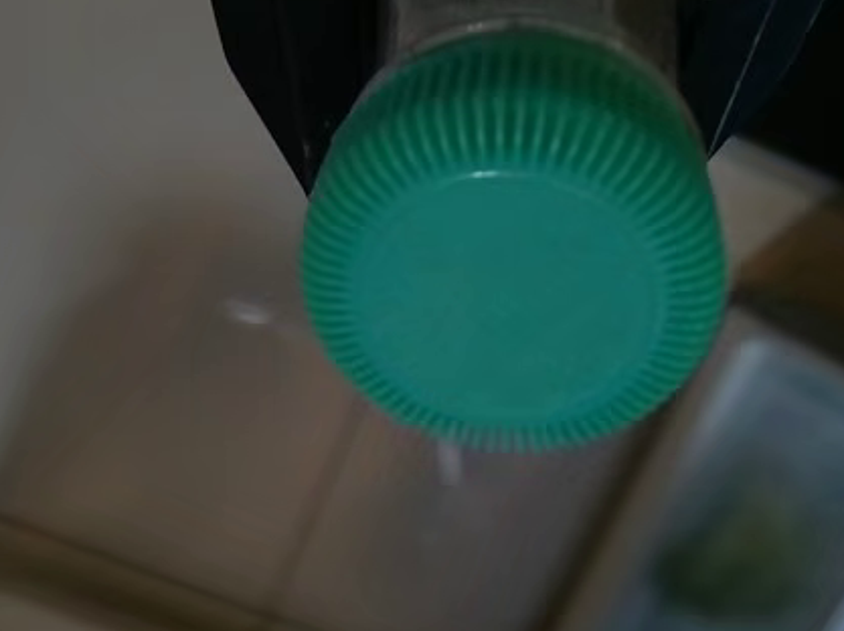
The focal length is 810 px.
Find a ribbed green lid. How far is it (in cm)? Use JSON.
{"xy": [513, 253], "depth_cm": 6.1}
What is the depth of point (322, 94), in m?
0.072
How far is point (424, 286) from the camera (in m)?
0.063
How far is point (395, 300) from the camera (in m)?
0.065
